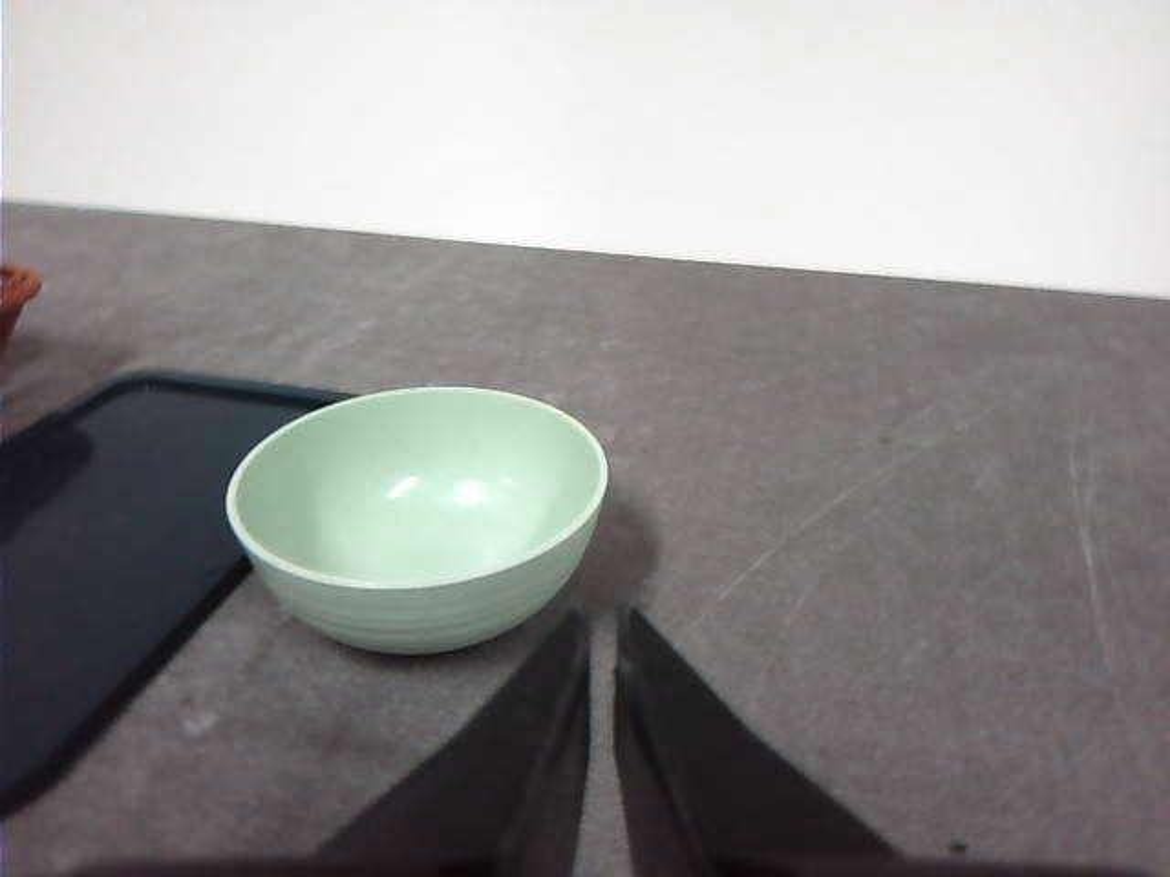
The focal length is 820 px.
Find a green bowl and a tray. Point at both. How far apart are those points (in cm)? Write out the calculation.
Green bowl: pixel (417, 516), depth ≈ 37.3 cm
Tray: pixel (103, 549), depth ≈ 34.5 cm
Difference in the image plane ≈ 12.4 cm
Depth difference = 37.3 - 34.5 = 2.8 cm
Straight-line distance = sqrt(difference in the image plane^2 + depth difference^2) = sqrt(12.4^2 + 2.8^2) = 12.7 cm
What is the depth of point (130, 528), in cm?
35.8
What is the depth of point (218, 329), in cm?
55.5
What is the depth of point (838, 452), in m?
0.44
